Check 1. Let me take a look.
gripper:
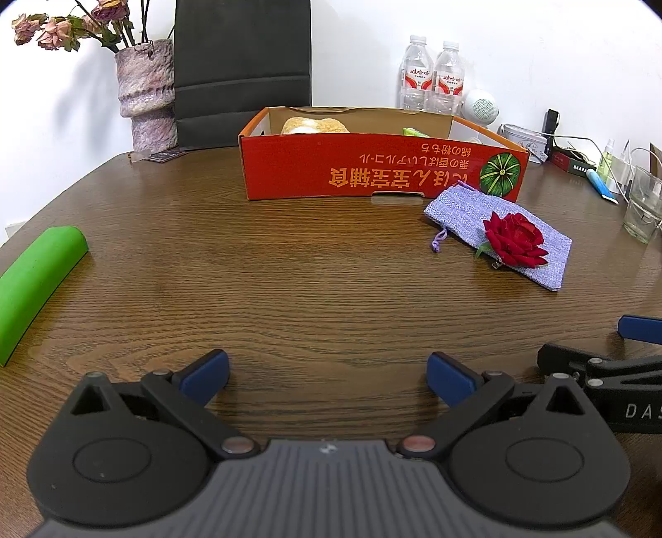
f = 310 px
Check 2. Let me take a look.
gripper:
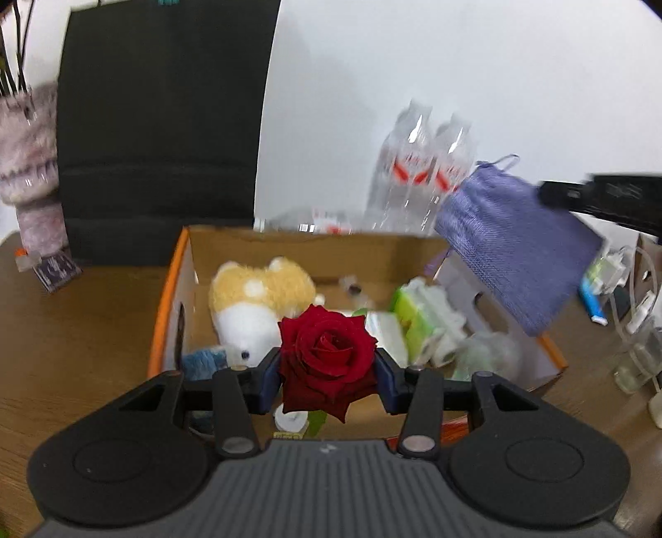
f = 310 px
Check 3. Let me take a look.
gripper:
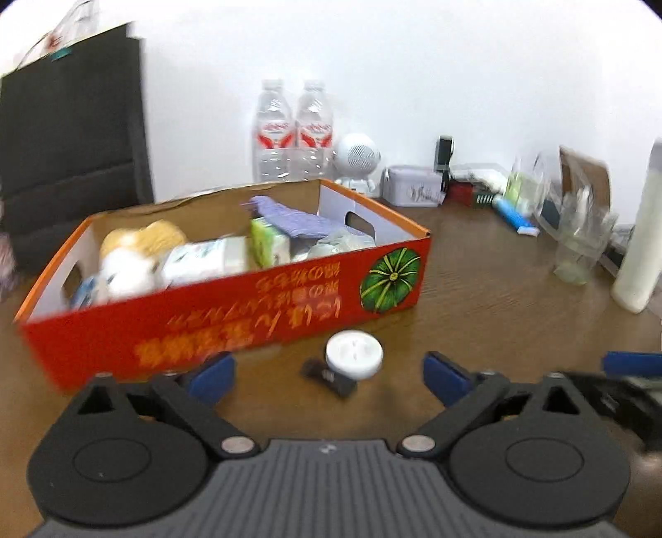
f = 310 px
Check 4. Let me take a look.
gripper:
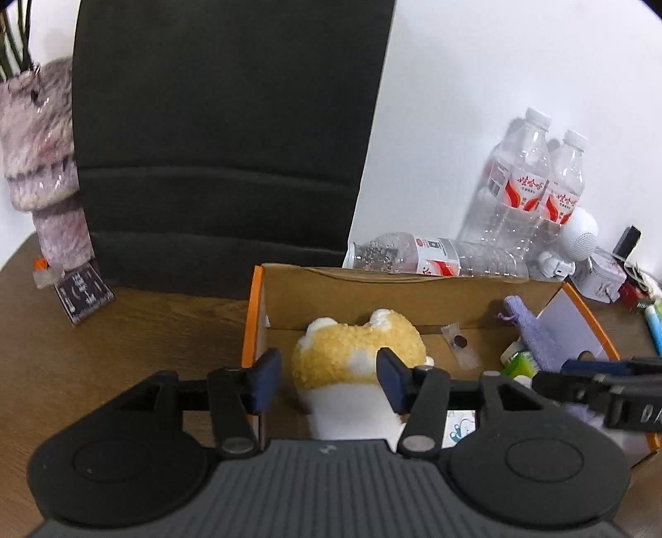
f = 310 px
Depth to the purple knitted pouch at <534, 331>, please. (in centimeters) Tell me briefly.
23.6 centimetres or so.
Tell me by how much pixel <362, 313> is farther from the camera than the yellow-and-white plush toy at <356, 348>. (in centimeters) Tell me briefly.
6.6 centimetres, approximately.
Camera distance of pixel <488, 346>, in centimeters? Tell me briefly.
Roughly 28.3 centimetres.
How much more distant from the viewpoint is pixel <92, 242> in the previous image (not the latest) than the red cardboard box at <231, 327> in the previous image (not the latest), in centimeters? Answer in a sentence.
I'd say 9.4 centimetres.
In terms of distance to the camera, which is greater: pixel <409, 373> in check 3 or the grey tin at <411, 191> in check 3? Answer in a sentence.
The grey tin at <411, 191> in check 3 is the farther one.
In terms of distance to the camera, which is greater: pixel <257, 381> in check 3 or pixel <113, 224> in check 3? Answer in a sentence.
Pixel <113, 224> in check 3 lies farther out.
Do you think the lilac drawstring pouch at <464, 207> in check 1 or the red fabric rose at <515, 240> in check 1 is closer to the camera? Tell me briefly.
The red fabric rose, it seems.
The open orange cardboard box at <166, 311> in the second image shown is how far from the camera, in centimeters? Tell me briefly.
Roughly 19.5 centimetres.
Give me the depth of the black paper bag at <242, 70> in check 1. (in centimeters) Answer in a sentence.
The depth is 42.9 centimetres.
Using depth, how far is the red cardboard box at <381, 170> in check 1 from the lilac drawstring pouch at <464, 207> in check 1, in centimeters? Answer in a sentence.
They're about 9.1 centimetres apart.
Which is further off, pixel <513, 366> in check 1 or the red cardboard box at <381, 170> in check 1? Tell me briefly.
the red cardboard box at <381, 170> in check 1
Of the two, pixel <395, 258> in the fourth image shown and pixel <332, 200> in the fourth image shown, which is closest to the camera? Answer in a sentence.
It looks like pixel <332, 200> in the fourth image shown is nearer.
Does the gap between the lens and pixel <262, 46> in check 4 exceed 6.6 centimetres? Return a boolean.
True
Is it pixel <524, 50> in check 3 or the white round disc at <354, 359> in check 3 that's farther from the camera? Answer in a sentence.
Pixel <524, 50> in check 3 is more distant.
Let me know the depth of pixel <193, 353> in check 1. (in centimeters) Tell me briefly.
Close to 16.0 centimetres.
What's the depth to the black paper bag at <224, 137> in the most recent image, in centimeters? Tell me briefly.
About 19.8 centimetres from the camera.
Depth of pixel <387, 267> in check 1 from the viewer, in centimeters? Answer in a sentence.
I'd estimate 22.4 centimetres.
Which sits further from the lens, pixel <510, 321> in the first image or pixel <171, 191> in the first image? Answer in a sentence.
Pixel <171, 191> in the first image is deeper.
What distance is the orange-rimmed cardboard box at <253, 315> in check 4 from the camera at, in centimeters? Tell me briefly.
Looks like 18.4 centimetres.
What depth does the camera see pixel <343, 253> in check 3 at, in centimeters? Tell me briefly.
Depth: 21.1 centimetres.
